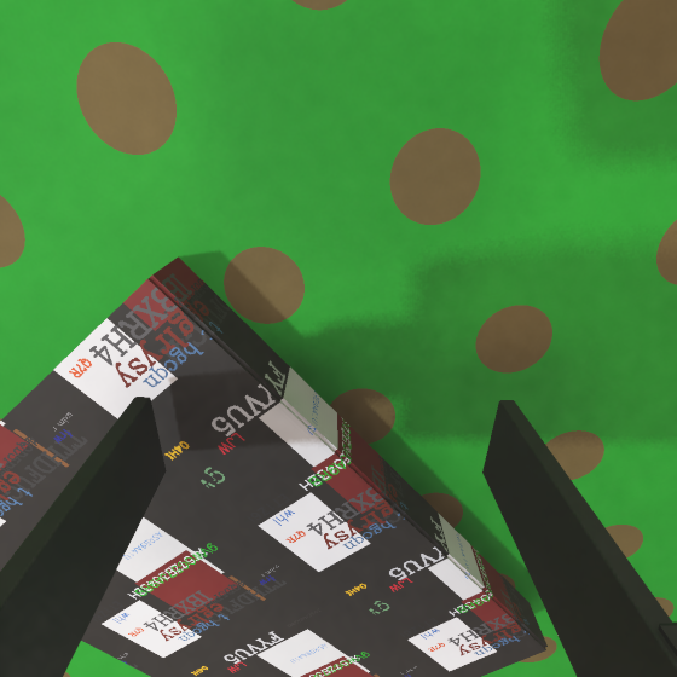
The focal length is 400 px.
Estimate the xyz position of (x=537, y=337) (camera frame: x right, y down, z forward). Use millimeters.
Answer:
(58, 0, 118)

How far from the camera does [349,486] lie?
0.390 ft

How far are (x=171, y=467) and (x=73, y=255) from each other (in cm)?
6.4

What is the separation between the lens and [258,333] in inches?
4.60

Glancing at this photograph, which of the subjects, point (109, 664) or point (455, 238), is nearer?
point (455, 238)

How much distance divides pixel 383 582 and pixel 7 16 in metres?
0.181

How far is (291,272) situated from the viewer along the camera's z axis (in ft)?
0.358

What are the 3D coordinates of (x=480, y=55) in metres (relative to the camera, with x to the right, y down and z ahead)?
(0.031, -0.062, 0.088)

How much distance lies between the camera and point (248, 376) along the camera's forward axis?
0.103 metres

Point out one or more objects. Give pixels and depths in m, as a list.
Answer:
- book (253, 513): 0.124 m

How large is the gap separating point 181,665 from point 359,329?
0.509 ft

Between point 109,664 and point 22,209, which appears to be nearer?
point 22,209

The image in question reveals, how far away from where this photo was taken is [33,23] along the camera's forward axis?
8.5 cm

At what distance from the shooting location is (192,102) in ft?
0.301

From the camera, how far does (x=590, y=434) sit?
13.3 centimetres

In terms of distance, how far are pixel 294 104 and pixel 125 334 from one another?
0.067 meters

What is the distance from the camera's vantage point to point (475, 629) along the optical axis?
150 millimetres

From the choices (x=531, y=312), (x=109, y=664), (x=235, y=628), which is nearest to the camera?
(x=531, y=312)
